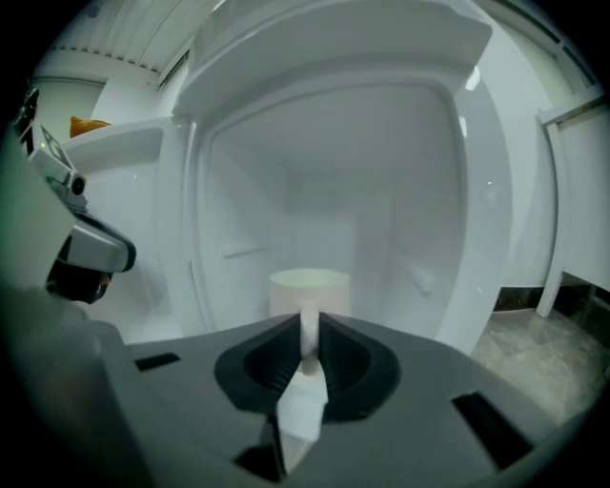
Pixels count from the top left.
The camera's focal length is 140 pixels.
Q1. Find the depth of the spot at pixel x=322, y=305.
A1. approximately 11.5 centimeters

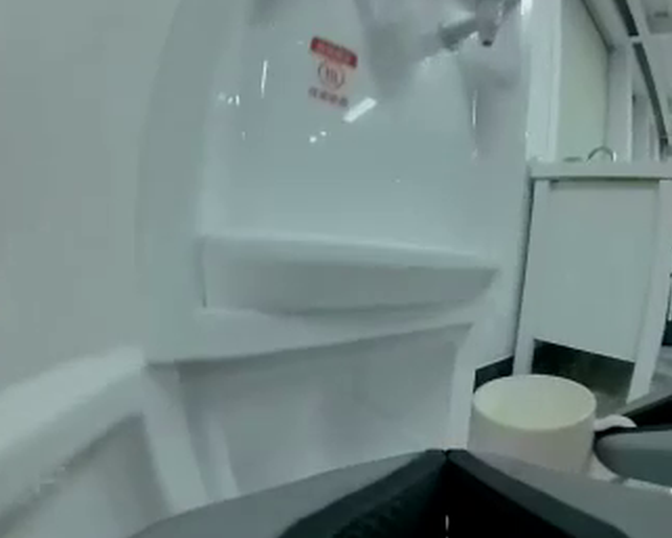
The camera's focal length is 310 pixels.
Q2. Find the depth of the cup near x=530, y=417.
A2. approximately 14.1 centimeters

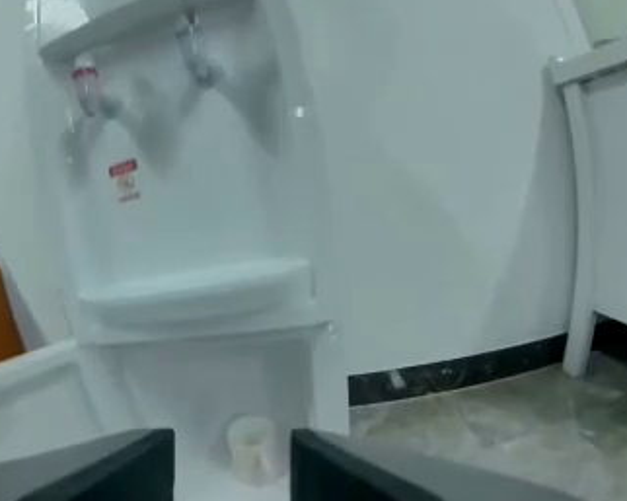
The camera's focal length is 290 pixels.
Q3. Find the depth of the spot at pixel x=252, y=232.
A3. approximately 27.9 centimeters

